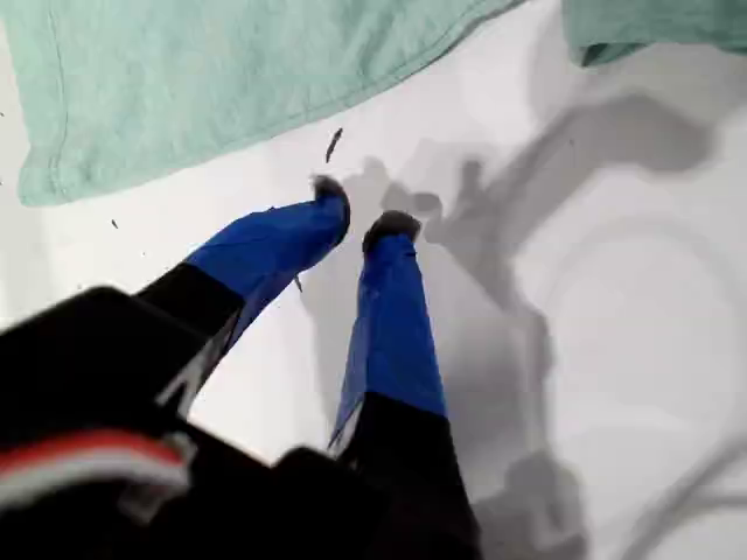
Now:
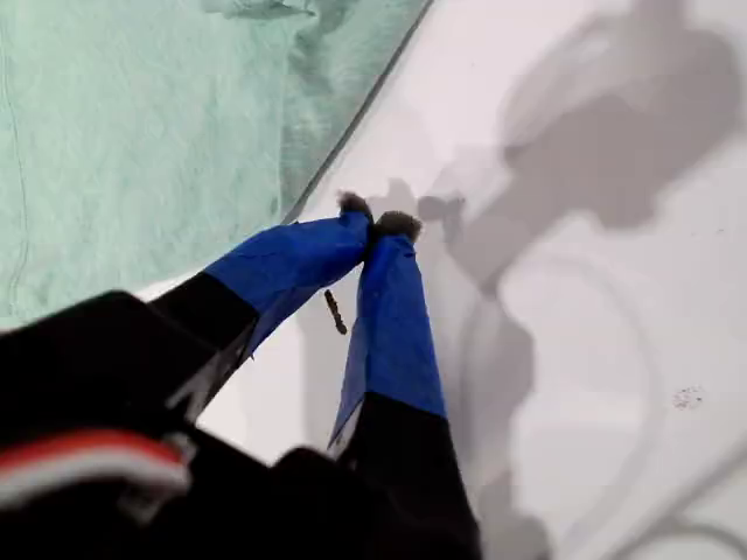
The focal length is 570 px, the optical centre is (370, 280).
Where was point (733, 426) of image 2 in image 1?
out of view
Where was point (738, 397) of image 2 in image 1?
out of view
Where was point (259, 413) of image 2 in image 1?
[285, 341]
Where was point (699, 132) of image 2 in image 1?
out of view
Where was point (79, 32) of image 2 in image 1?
out of view
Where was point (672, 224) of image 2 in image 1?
out of view
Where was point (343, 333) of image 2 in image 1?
hidden
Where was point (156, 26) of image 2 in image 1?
out of view
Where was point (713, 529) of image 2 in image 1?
out of view
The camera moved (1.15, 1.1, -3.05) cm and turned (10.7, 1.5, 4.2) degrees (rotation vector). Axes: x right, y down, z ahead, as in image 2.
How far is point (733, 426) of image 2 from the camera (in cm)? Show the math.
In image 1: out of view, so can't triangulate
Estimated depth: about 17.6 cm
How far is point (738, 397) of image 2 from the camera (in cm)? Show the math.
In image 1: out of view, so can't triangulate
Estimated depth: about 17.5 cm
